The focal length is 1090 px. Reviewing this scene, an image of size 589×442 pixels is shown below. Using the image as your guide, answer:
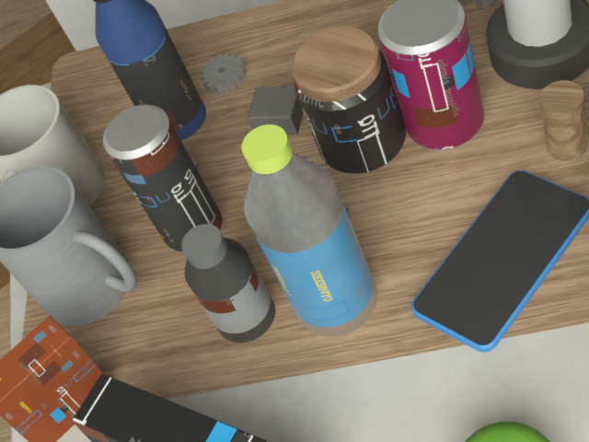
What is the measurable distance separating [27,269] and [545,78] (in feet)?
1.446

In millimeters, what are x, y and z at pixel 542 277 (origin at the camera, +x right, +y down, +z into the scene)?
(181, 41, 799)

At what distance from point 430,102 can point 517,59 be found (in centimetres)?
9.5

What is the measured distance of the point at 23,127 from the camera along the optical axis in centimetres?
97.5

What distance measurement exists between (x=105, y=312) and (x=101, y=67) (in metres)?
0.292

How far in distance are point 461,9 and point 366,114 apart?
0.351ft

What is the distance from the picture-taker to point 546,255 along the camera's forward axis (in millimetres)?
807

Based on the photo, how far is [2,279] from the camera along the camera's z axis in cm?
216.4

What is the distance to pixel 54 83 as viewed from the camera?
1.080 m

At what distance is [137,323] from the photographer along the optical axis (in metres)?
0.882

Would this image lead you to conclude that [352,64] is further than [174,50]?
No

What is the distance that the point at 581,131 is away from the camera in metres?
0.838

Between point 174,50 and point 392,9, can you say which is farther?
point 174,50

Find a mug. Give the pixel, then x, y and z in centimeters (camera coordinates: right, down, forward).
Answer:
(65, 253), at (-17.3, 2.5, 82.9)

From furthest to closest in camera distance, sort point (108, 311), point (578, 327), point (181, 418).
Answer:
point (108, 311) > point (578, 327) > point (181, 418)

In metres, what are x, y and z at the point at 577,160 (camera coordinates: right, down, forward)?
(0.222, -0.047, 0.858)

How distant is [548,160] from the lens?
866mm

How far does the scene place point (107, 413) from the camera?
73.6cm
